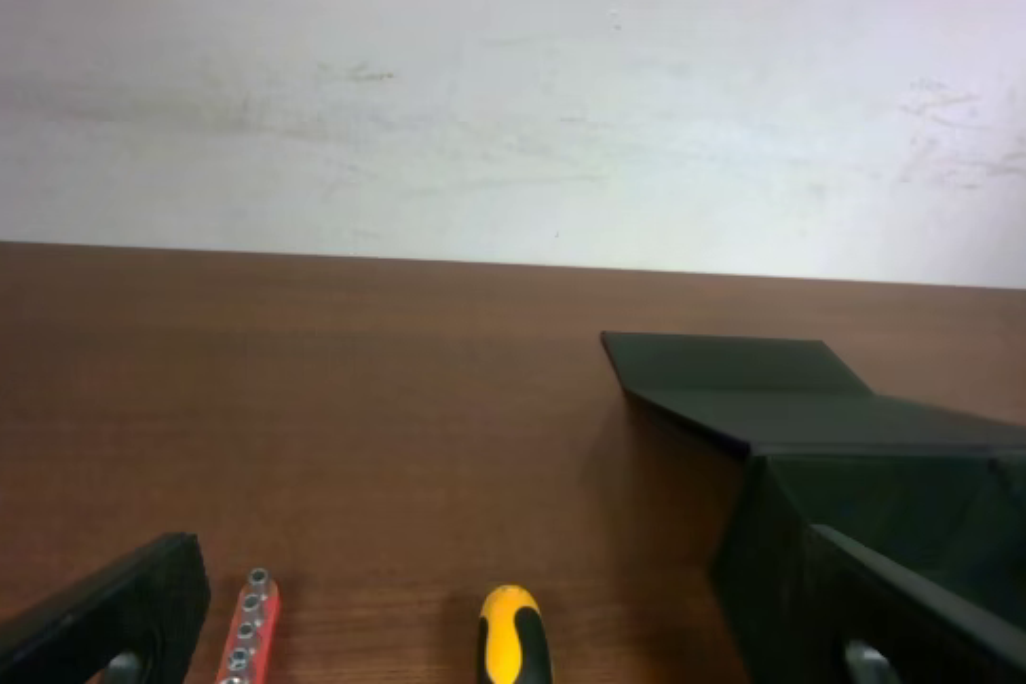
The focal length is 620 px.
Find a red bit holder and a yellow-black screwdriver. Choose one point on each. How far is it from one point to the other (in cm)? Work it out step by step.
Red bit holder: pixel (253, 627), depth ~ 24.9 cm
Yellow-black screwdriver: pixel (513, 648), depth ~ 23.5 cm
Difference in the image plane ~ 10.5 cm
Depth difference = 24.9 - 23.5 = 1.4 cm
Total distance = sqrt(difference in the image plane**2 + depth difference**2) = sqrt(10.5**2 + 1.4**2) = 10.6 cm
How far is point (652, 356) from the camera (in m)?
0.502
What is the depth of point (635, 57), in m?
0.552
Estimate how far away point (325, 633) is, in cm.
26.6
